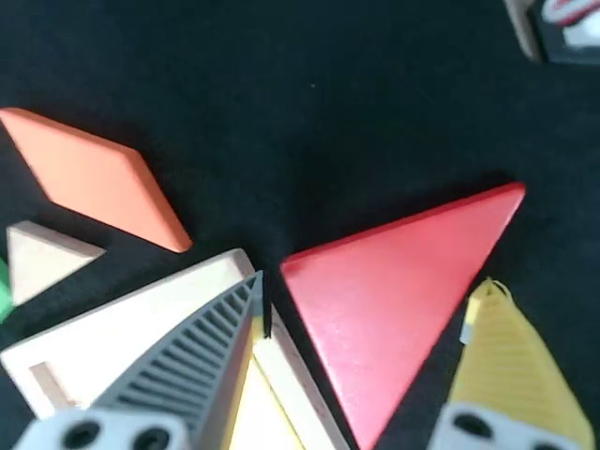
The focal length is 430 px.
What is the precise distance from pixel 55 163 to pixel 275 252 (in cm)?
7.8

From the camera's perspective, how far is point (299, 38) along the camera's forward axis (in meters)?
0.115

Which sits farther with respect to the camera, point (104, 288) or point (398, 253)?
point (104, 288)

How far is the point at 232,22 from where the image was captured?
0.391 feet

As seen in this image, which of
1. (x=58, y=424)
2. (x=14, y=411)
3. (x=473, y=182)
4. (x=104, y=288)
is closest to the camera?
(x=58, y=424)

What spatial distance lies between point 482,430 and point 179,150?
10.9 centimetres

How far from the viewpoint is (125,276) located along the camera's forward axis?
0.156 metres

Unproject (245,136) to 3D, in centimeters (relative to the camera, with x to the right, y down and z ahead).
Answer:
(-1.3, -2.5, 12.8)

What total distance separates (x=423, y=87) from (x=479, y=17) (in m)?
0.020

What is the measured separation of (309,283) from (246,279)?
24 mm

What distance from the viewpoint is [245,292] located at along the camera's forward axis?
11.4 centimetres

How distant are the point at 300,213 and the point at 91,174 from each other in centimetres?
6.9

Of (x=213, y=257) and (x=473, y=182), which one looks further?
(x=213, y=257)

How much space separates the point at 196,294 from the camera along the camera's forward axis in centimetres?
14.2

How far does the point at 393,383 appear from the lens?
13.5 centimetres

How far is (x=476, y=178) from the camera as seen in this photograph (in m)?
0.113

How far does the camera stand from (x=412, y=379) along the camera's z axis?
134 mm

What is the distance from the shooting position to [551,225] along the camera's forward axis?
0.364 feet

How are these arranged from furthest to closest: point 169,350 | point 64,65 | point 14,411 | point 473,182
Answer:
1. point 14,411
2. point 64,65
3. point 473,182
4. point 169,350

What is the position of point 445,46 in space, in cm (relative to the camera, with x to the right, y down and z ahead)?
(3.9, -4.3, 10.6)

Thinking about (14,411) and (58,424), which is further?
(14,411)

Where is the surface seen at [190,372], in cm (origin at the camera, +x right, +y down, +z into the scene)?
(-2.0, 3.1, 8.7)

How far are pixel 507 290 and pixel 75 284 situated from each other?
0.150 metres
